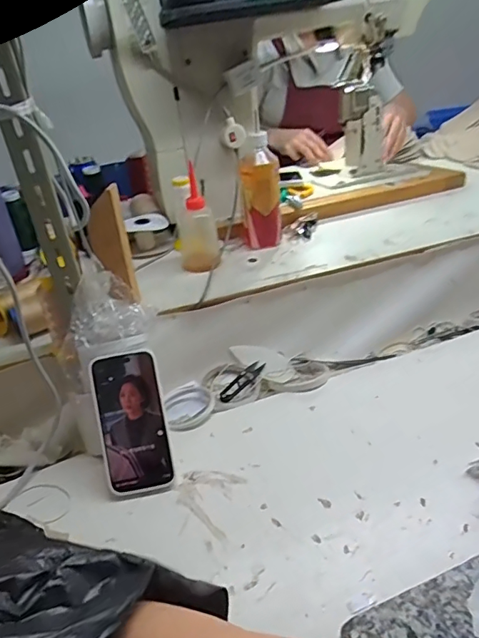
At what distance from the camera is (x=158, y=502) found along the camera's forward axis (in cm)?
55.5

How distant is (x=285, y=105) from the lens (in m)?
1.353

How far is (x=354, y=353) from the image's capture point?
0.826 m

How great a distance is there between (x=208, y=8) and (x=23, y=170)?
1.372ft

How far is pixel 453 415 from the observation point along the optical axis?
65.2 cm

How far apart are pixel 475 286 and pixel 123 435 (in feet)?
2.170

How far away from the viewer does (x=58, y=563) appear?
0.287 metres

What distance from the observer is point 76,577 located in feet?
0.927

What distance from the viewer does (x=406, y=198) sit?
1052mm

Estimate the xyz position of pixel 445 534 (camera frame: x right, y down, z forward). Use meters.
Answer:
(0.214, 0.227, 0.516)

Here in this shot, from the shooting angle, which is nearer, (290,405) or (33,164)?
(33,164)

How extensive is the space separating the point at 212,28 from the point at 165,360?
1.784 ft

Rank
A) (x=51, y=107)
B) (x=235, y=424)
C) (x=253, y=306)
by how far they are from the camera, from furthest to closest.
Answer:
1. (x=51, y=107)
2. (x=253, y=306)
3. (x=235, y=424)

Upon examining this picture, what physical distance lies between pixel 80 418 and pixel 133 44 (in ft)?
1.944

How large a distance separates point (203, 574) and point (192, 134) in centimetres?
71.0

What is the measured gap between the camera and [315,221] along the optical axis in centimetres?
96.5

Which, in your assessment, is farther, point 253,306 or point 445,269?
point 445,269

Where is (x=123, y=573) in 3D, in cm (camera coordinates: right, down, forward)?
(-7.4, 16.3, 30.0)

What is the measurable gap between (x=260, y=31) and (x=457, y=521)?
31.47 inches

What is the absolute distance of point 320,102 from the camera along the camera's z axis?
1339 mm

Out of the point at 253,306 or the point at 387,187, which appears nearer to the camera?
the point at 253,306

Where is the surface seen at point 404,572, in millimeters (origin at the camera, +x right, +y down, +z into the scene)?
(163, 253, 483)

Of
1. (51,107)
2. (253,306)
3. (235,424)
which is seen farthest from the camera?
(51,107)
